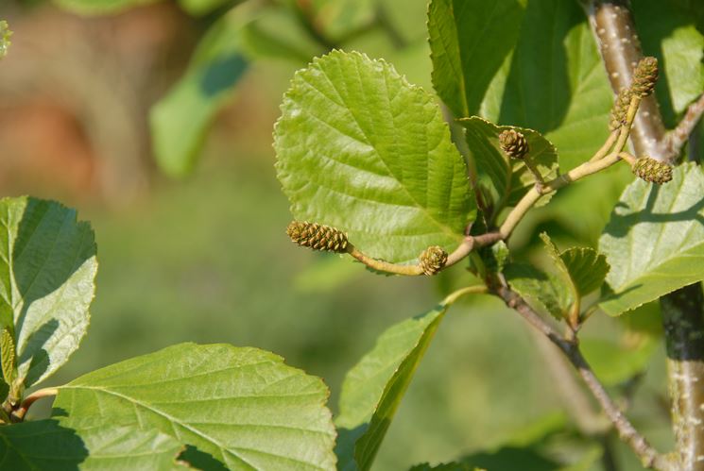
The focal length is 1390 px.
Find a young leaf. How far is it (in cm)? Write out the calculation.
Pixel: (370, 159)
Endpoints: (297, 74), (452, 249)
Apparent size = sqrt((452 - 297)^2 + (249 - 74)^2) = 234 px
Actual size ≈ 7.1 cm
Distance = focal length * actual size / apparent size = 1390 * 7.1 / 234 = 42.2 cm
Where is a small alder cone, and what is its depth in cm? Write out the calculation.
Pixel: (317, 236)
Endpoints: (286, 228), (346, 243)
Apparent size = sqrt((346 - 286)^2 + (243 - 228)^2) = 62 px
Actual size ≈ 1.7 cm
Distance = focal length * actual size / apparent size = 1390 * 1.7 / 62 = 38.1 cm
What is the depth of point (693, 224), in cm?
42.2
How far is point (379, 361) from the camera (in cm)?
46.4
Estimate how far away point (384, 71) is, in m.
0.41
